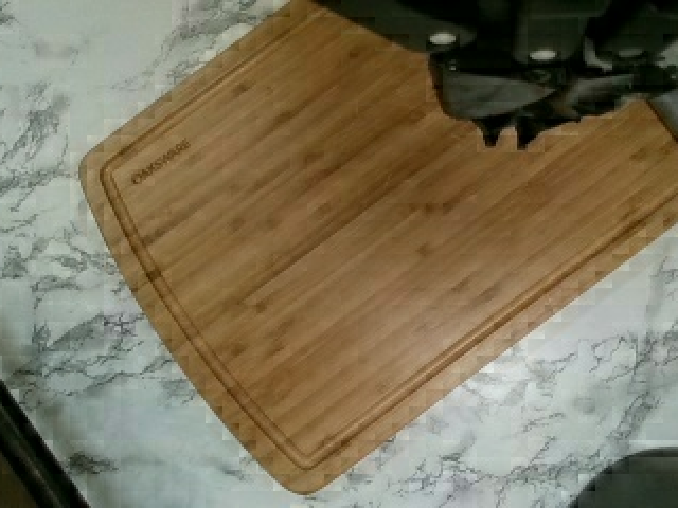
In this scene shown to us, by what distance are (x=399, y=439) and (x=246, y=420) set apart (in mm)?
107

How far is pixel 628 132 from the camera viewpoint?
17.16 inches

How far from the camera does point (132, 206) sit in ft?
1.611

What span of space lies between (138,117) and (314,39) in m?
0.144

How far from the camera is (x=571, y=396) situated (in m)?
0.441

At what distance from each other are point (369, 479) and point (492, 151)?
0.244m

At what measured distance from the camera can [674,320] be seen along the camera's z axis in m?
0.435

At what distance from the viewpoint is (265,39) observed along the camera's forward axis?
48.8 cm

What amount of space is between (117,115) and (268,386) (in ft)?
0.771

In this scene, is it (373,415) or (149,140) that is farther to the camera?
(149,140)

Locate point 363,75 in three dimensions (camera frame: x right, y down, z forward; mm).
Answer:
(18, -129, 470)

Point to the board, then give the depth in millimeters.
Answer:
(359, 255), 459 millimeters

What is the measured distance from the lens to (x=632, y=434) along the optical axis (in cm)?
43.2

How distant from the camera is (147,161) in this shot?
0.493 metres

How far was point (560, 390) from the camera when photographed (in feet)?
1.452

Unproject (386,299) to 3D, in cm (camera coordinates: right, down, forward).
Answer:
(3.3, 3.2, 45.5)

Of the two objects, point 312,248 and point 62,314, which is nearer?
point 312,248
